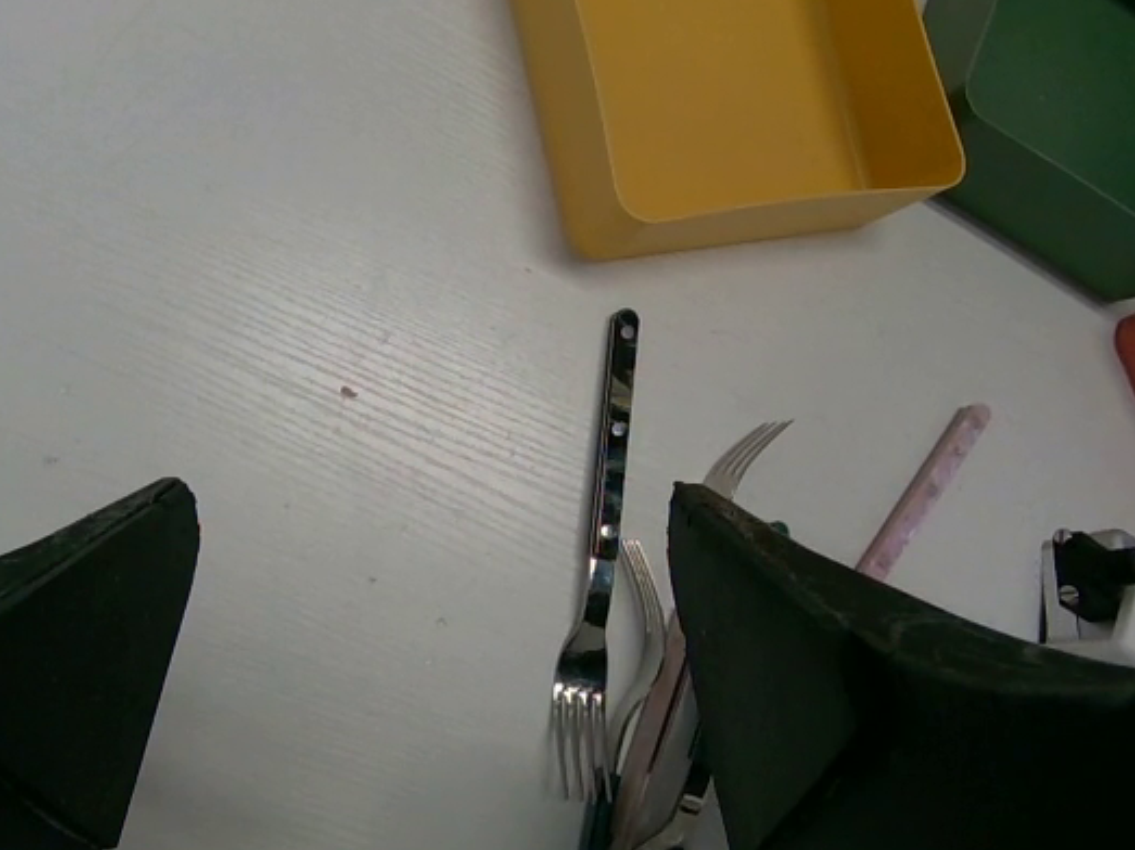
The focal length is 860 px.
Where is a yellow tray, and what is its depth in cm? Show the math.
Pixel: (732, 76)
Endpoints: (532, 83), (911, 0)
Apparent size = √((911 − 532)² + (83 − 0)²) = 388 px
True size ≈ 19.1 cm
Distance = focal length × true size ÷ apparent size = 860 × 19.1 ÷ 388 = 42.3 cm
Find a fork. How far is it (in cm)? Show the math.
Pixel: (578, 677)
Endpoints: (578, 799), (603, 377)
Apparent size = √((603 − 578)² + (799 − 377)²) = 423 px
True size ≈ 18.4 cm
Distance = focal length × true size ÷ apparent size = 860 × 18.4 ÷ 423 = 37.4 cm
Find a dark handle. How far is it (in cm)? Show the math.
Pixel: (621, 343)
Endpoints: (602, 557), (625, 311)
Apparent size = √((625 − 602)² + (557 − 311)²) = 247 px
True size ≈ 11.4 cm
Distance = focal length × true size ÷ apparent size = 860 × 11.4 ÷ 247 = 39.7 cm
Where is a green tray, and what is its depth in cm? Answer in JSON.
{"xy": [1047, 18], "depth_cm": 50.0}
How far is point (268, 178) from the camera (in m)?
0.37
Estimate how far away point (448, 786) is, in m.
0.35
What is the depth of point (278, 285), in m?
0.36
